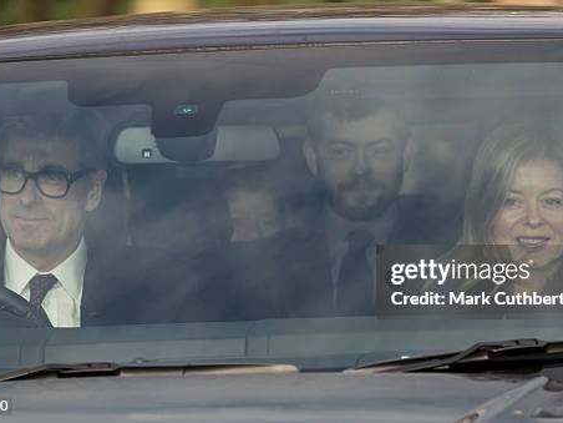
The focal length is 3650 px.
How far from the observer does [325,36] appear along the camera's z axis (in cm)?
741

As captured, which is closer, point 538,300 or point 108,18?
point 538,300

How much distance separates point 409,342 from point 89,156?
3.62 ft

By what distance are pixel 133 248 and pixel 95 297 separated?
0.12 metres

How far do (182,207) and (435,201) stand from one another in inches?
19.2

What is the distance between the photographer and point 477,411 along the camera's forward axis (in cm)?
571

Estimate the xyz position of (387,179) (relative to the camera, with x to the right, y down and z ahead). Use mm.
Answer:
(207, -63, 7100)

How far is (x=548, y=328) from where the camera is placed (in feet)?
21.5

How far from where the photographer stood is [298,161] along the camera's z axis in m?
7.09

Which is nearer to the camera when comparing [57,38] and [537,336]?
[537,336]

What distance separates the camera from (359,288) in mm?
6737

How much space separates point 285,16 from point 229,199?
905mm

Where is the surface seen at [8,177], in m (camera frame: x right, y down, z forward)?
(-0.56, -0.07, 7.51)

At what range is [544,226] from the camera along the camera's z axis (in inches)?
273

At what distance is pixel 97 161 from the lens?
7319 millimetres

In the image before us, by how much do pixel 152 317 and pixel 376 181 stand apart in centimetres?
64

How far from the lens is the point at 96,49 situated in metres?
7.59

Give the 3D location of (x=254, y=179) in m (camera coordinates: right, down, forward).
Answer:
(-0.05, -0.06, 7.09)

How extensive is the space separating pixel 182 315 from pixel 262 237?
26 centimetres

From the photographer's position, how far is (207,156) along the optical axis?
736cm

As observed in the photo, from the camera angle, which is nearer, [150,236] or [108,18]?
[150,236]
